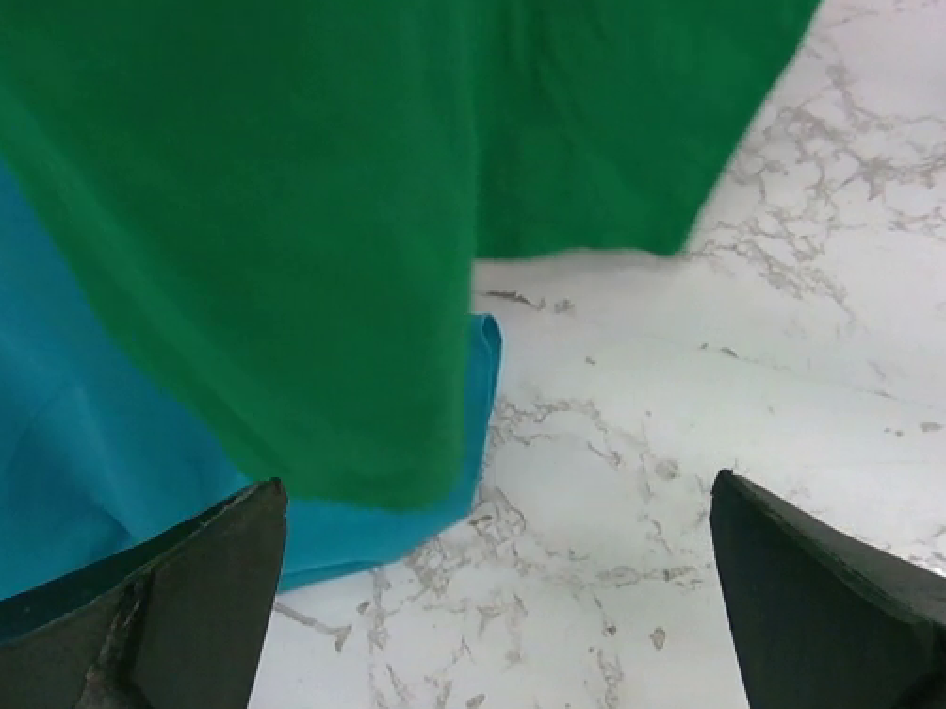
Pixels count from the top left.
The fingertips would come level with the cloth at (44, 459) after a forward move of 0.162 m.
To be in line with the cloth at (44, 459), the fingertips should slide 0.261 m left.
